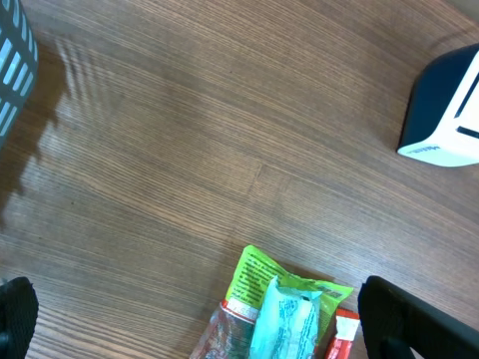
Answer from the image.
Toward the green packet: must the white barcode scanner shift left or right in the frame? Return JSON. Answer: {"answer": "left"}
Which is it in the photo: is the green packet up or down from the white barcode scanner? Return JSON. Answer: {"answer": "down"}
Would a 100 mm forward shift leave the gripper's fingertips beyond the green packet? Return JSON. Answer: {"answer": false}
